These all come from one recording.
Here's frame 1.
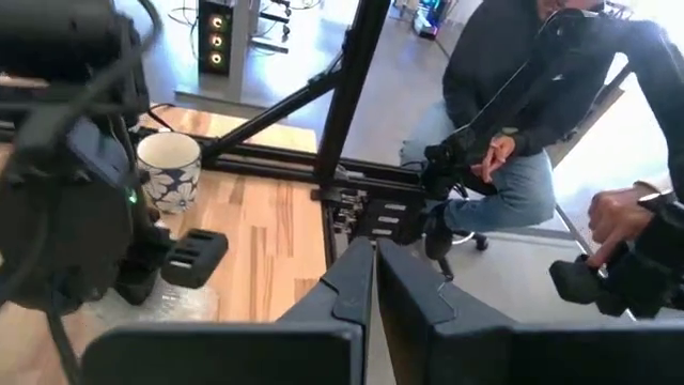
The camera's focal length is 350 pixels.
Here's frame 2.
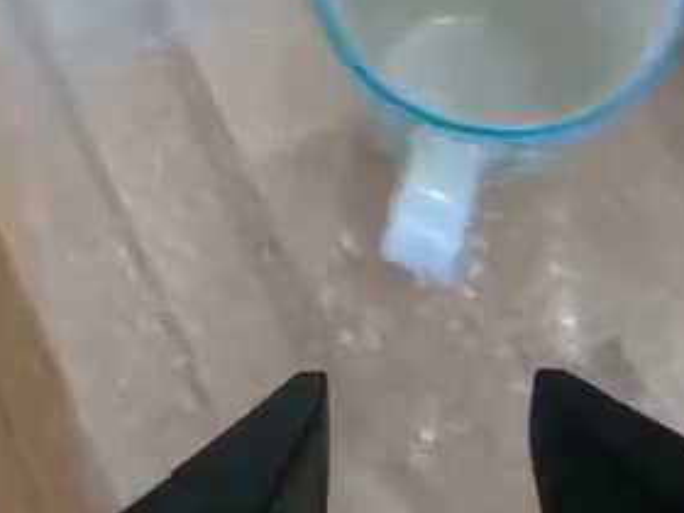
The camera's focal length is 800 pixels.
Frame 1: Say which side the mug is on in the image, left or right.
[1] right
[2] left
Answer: [2] left
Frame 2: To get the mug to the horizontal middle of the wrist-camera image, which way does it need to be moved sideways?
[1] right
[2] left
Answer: [2] left
